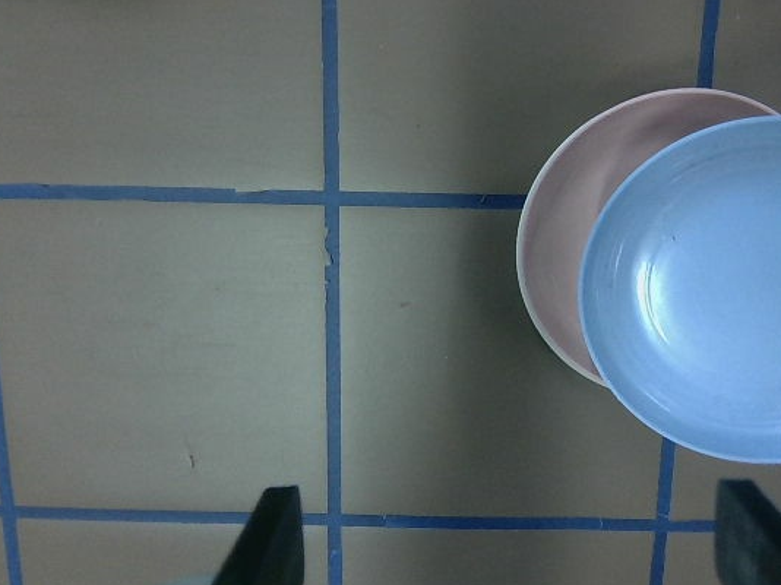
> Could you work out how far sideways the hand must move to line up with the blue plate at x=748, y=310? I need it in cm. Digits only. Use signs: + is right.
+16.9
> Along the approach axis only, how far from the fingertips to the pink plate at x=588, y=165? I need it in cm. Digits only.
28.8
> What is the depth value of the blue plate at x=748, y=310? I need it in cm. Digits only.
42.1
> Vertical misalignment, gripper frame, to the pink plate at x=588, y=165: how much and which way? I need it in cm. Digits only. Use signs: + is up.
+8.3
> Test item: indicate whether the pink plate at x=588, y=165 is located left or right of the gripper.
right
